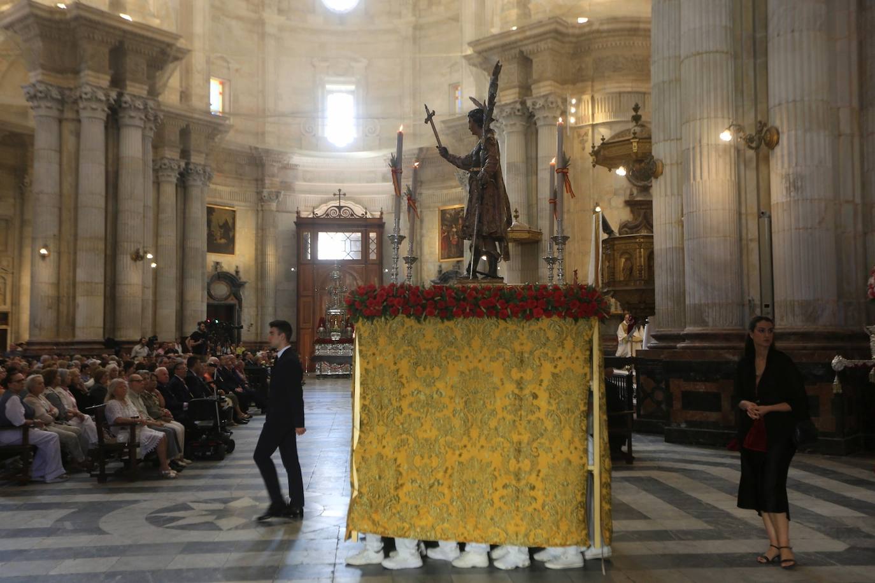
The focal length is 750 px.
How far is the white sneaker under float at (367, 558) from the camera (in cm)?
532.0
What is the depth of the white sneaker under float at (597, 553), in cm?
537.1
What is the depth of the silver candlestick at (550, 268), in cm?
875.0
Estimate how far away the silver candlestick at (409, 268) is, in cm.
689.3
